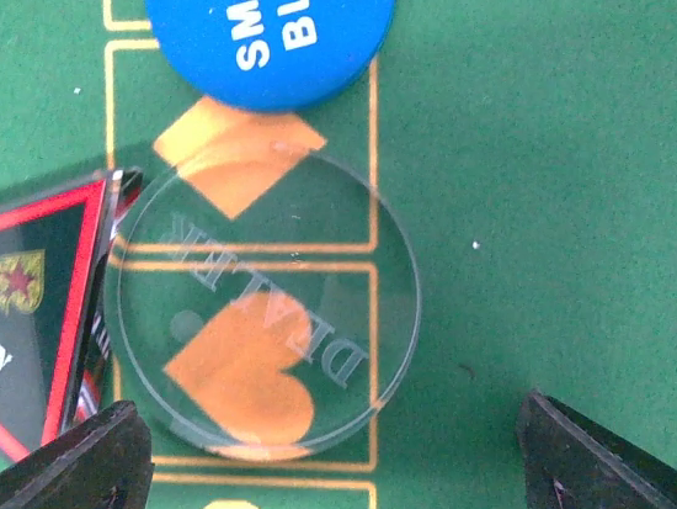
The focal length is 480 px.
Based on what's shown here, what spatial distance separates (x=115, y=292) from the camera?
0.324 feet

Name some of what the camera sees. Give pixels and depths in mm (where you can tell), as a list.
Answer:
- blue small-blind button (270, 25): 93 mm
- clear round dealer button (262, 302)

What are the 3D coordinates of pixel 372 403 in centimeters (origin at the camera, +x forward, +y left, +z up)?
(9.8, -0.7, -3.1)

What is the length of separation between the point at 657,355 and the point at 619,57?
5.9cm

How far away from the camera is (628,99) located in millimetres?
93

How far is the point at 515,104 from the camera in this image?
0.311 ft

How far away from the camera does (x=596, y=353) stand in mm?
96

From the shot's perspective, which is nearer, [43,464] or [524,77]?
[43,464]

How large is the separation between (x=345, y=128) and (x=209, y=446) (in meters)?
0.07

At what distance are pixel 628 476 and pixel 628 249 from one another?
48 mm

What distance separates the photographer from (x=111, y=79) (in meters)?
0.10

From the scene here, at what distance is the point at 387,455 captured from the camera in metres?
0.10

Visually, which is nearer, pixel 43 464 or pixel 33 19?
pixel 43 464

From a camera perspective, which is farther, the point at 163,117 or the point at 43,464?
the point at 163,117

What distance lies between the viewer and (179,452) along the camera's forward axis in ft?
0.33

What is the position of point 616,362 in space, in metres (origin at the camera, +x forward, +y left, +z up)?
(0.095, -0.055, -0.022)

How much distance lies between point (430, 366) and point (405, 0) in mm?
73

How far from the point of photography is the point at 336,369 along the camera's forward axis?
0.323ft
